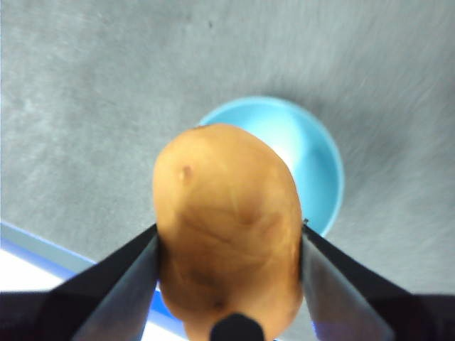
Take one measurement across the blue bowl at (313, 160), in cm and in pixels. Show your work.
Actual size ≈ 10.2 cm
Edges: (234, 100), (341, 198)
Size in the image = √((341 - 234)² + (198 - 100)²) = 145 px
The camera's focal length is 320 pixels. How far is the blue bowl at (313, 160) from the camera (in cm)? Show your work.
Depth = focal length × actual size / size in the image = 320 × 10.2 / 145 = 22.5 cm
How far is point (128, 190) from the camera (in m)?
0.318
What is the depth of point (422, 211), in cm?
24.6
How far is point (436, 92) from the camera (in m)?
0.249
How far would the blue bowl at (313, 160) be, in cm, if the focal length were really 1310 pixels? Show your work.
Depth = focal length × actual size / size in the image = 1310 × 10.2 / 145 = 92.2 cm
